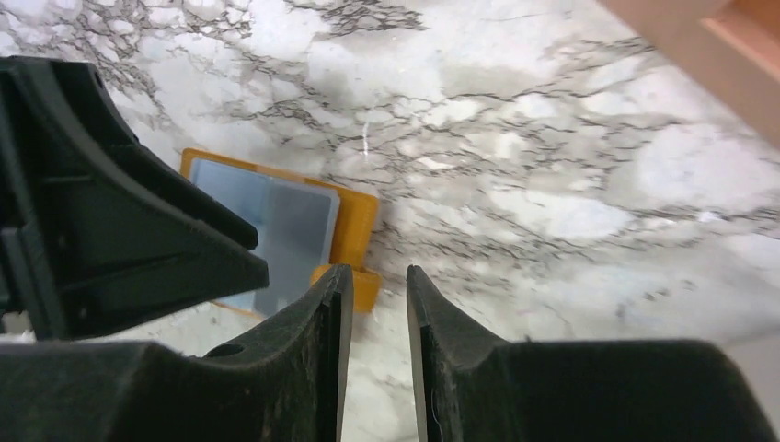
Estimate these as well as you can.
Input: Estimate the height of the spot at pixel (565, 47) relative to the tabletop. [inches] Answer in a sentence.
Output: It's 0.0 inches up.
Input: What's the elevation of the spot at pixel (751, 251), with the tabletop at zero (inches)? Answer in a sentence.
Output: It's 0.0 inches up.
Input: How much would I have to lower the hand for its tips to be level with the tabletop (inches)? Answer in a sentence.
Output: The drop is 3.9 inches.
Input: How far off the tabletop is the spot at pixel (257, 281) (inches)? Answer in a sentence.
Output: Its height is 3.0 inches.
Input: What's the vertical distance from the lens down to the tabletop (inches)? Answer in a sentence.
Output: The camera is at 9.5 inches.
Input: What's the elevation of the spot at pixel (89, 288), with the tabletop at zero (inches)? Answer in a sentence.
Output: It's 4.9 inches up.
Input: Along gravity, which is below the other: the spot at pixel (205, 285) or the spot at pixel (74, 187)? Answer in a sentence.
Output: The spot at pixel (205, 285) is lower.
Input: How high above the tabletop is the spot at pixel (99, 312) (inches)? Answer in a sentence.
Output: Its height is 4.8 inches.
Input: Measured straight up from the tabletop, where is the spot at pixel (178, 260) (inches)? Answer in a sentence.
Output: It's 4.1 inches up.
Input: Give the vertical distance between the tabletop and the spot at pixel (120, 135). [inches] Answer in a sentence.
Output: It's 3.6 inches up.
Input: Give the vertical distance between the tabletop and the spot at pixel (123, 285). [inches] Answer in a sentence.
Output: Its height is 4.6 inches.
